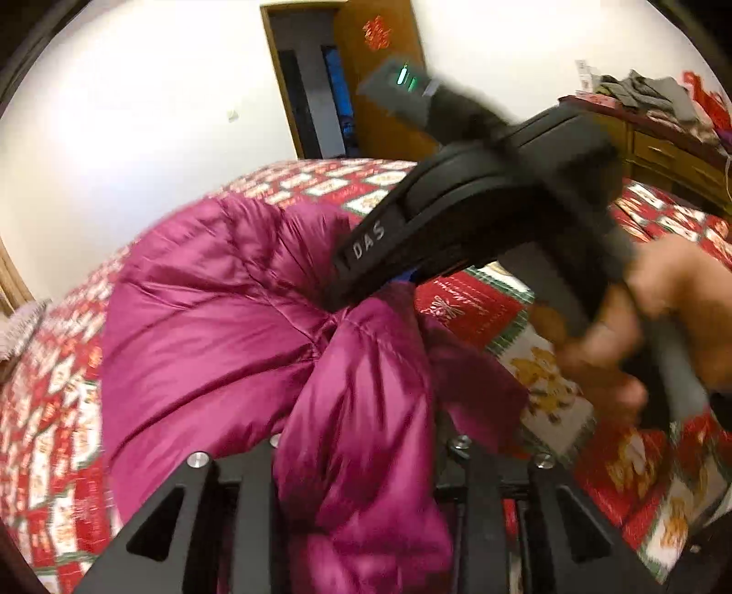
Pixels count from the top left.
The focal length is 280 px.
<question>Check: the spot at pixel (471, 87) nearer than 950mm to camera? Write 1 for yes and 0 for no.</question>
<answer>0</answer>
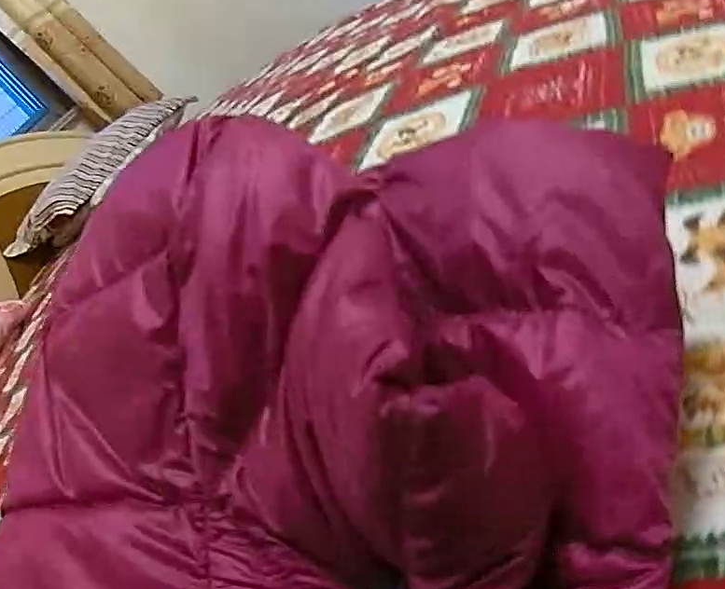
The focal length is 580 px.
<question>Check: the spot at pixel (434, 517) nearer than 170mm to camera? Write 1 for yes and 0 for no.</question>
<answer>1</answer>
